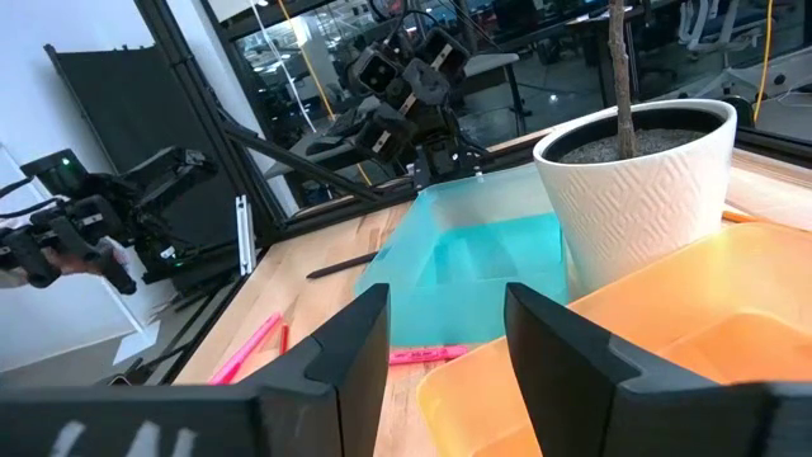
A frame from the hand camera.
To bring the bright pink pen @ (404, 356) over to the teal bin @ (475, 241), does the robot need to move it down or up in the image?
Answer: up
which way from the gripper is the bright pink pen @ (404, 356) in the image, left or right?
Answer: left
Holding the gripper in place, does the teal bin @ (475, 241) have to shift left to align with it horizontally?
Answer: yes
